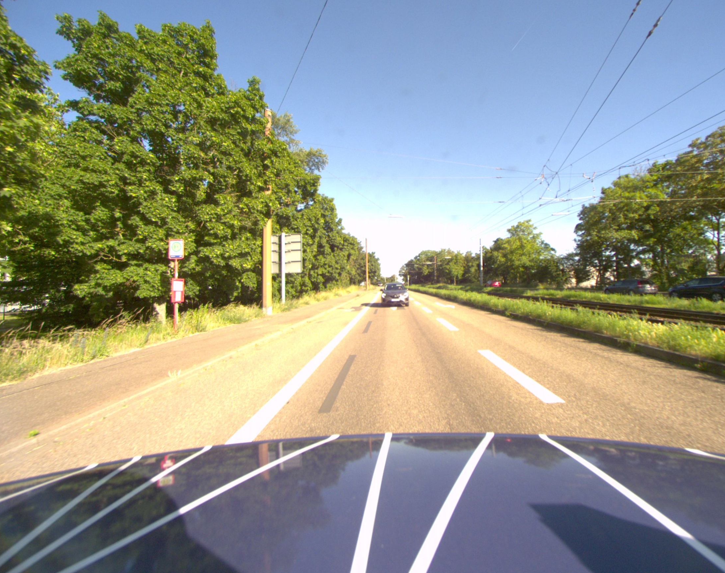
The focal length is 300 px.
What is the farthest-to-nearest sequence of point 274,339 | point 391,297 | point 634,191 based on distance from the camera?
point 634,191
point 391,297
point 274,339

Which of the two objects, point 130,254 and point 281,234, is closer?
point 130,254

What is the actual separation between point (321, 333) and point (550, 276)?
5194 cm

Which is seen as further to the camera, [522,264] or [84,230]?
[522,264]

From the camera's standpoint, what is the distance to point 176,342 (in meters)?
9.54

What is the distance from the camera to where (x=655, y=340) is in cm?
555

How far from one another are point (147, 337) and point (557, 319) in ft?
38.1

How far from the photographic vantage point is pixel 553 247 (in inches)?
2107

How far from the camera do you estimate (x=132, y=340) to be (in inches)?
348

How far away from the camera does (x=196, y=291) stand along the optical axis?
13.3 metres

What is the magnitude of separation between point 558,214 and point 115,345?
3426cm

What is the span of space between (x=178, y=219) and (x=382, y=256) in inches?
2402

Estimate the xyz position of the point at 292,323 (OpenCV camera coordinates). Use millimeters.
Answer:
(-2866, 1575, 13089)

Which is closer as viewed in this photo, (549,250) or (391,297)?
(391,297)

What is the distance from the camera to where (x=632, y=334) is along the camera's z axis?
19.5ft

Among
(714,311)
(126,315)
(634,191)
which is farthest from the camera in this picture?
(634,191)

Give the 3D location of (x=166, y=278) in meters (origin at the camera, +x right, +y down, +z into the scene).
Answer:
(-7.12, -0.31, 11.74)

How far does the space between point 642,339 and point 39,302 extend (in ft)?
115

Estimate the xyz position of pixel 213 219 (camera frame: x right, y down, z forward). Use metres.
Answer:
(-5.63, -2.58, 12.03)

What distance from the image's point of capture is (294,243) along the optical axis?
66.3 feet

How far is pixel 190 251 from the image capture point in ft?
38.6

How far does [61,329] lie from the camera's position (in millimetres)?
24846

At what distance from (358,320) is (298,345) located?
5.38 meters
